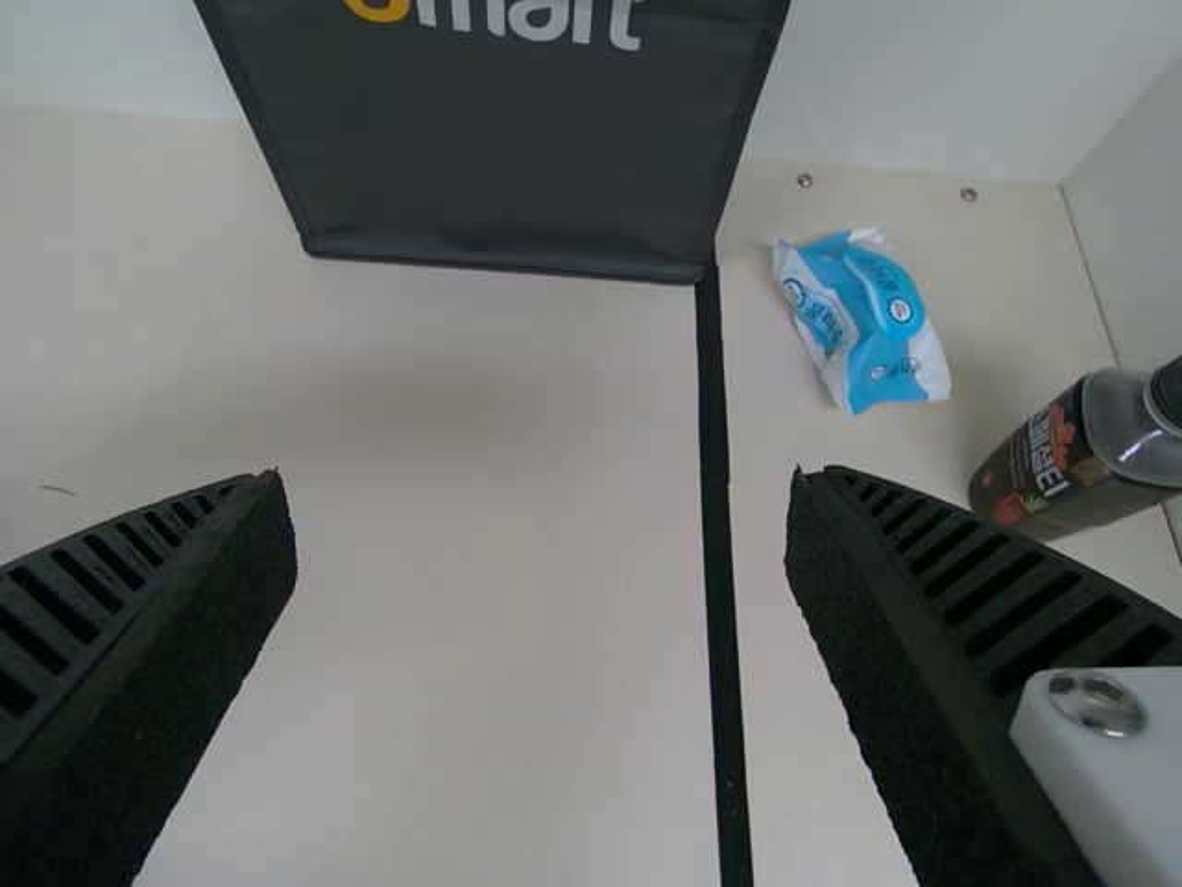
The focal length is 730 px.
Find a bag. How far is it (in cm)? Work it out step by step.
Pixel: (499, 156)
Opposite edges: (259, 143), (743, 143)
Apparent size = 743 - 259 = 484 px
Physical size ≈ 29.4 cm
Depth = focal length × physical size / apparent size = 730 × 29.4 / 484 = 44.3 cm
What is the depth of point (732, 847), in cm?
38.4
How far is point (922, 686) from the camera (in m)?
0.072
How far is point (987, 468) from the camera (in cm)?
46.2
